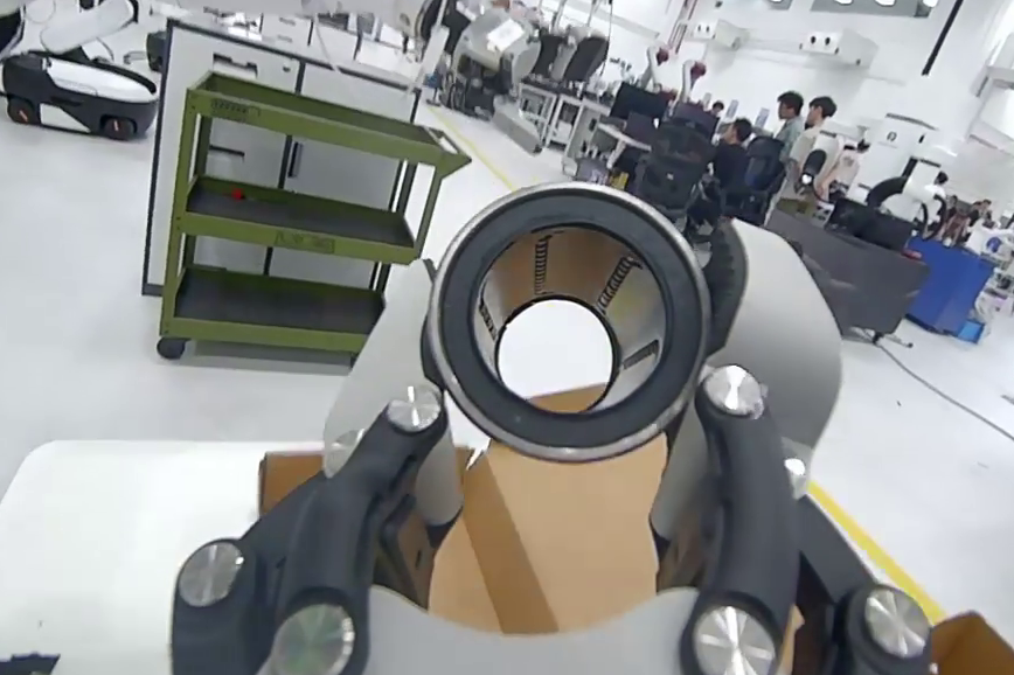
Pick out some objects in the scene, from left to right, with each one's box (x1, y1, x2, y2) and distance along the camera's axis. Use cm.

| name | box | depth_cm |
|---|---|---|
| green tool cart | [158, 74, 470, 360] | 150.3 |
| black office chair | [628, 120, 713, 222] | 371.9 |
| black office chair | [724, 135, 785, 225] | 382.7 |

